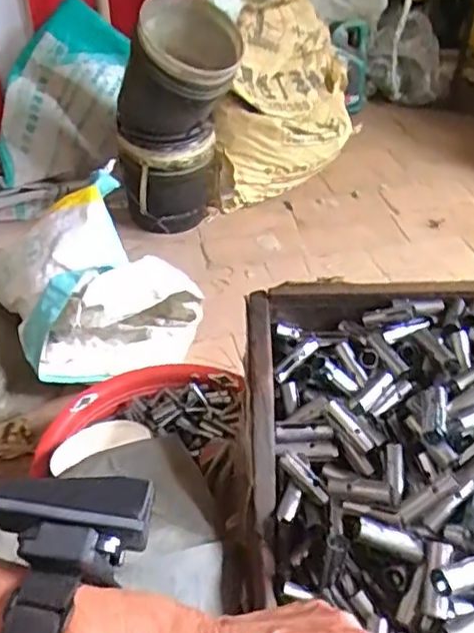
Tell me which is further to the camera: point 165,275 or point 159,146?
point 159,146

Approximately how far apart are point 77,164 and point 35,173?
10.9 centimetres

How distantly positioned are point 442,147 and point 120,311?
1.284 meters

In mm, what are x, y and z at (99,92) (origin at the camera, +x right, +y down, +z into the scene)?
(-353, -573, 1597)

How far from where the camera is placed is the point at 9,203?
1.518 metres

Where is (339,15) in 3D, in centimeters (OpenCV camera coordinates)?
(33.6, -98.3, 202.0)

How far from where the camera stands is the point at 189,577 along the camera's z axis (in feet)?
1.236

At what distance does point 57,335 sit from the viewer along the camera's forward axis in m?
0.986

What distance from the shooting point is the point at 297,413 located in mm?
415

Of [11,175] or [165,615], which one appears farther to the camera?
[11,175]

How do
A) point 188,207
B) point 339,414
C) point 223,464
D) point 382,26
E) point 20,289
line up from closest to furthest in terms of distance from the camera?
point 339,414 < point 223,464 < point 20,289 < point 188,207 < point 382,26

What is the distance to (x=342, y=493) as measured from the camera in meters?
0.378

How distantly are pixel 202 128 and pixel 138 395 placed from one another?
2.129ft

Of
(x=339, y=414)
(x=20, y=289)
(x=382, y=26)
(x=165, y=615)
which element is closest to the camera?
(x=165, y=615)

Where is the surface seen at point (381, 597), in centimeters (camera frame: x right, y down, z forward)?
(8.2, 16.0, 36.5)

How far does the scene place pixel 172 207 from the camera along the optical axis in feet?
5.050

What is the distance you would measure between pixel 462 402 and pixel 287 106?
1457 mm

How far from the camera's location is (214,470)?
0.522 metres

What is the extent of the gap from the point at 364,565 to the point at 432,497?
6.1 cm

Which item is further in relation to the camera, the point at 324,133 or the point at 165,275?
the point at 324,133

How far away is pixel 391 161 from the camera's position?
5.895 ft

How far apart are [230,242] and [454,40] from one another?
130.6cm

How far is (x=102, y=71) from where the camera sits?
59.91 inches
